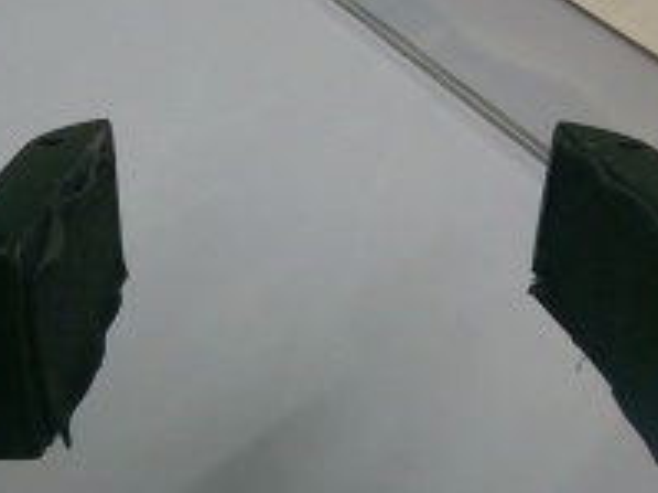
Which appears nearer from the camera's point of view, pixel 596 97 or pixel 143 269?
pixel 143 269

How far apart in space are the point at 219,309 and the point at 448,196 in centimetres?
6.6

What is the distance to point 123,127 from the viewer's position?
0.178m

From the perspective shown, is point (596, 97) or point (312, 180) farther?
point (596, 97)

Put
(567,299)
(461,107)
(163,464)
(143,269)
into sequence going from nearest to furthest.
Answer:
(567,299) < (163,464) < (143,269) < (461,107)

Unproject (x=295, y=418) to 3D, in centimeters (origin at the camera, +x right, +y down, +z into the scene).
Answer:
(-0.7, 3.2, 13.7)

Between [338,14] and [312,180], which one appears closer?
[312,180]

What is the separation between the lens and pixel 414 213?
175 mm

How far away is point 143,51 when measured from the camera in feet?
0.649

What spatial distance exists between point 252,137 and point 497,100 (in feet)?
0.240

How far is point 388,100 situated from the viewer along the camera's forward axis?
20.0cm

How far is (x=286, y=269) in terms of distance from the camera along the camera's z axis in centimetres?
15.9

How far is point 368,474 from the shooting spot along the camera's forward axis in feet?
0.436

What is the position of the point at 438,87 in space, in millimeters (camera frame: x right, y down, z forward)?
(31, -46, 207)

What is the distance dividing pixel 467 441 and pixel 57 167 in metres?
0.093

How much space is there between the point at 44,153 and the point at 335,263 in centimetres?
8.3

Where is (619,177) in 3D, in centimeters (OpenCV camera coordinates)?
(3.6, -0.9, 9.0)

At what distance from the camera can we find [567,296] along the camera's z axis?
0.101m

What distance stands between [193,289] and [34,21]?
0.342 feet

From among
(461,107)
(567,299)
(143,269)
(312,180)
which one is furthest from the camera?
(461,107)

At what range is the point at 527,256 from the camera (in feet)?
0.565

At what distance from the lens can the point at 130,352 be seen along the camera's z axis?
0.140 metres

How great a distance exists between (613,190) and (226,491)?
0.081 meters
